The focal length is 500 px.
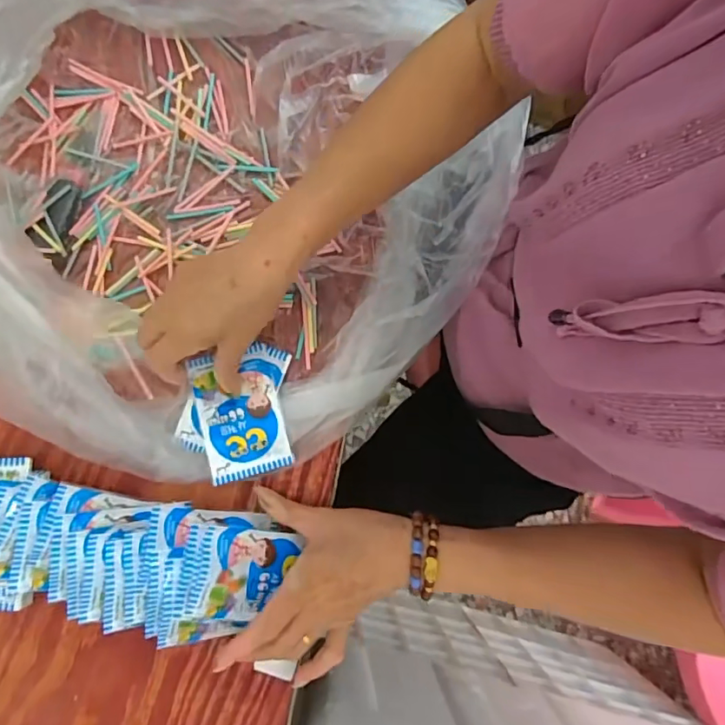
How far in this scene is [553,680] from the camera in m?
0.807

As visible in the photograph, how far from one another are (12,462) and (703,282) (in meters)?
0.466

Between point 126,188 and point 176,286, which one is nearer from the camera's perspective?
point 176,286

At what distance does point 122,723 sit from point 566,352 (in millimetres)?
429

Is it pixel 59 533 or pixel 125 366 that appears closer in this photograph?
pixel 59 533

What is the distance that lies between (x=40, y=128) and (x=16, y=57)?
8.8 centimetres

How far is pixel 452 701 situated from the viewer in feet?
1.757

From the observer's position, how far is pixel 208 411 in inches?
15.86

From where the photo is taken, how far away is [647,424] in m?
0.254

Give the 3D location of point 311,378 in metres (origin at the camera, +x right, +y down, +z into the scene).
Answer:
(-0.048, 0.011, 0.421)

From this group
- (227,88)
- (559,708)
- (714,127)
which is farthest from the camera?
(559,708)

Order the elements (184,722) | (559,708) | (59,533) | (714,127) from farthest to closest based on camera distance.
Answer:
(559,708) > (184,722) > (59,533) > (714,127)

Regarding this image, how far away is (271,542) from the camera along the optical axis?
1.279ft

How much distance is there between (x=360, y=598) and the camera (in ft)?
1.260

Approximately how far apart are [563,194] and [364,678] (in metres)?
0.484

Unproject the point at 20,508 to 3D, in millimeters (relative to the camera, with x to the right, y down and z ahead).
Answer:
(-261, 109, 354)

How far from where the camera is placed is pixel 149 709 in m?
0.394

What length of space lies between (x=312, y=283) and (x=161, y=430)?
0.591 feet

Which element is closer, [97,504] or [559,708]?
[97,504]

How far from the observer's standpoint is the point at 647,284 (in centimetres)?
24.6

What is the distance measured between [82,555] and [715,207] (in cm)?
42.7

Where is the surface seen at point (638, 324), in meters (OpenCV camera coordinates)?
(0.130, -0.020, 0.257)

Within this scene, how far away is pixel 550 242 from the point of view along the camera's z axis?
0.306 meters
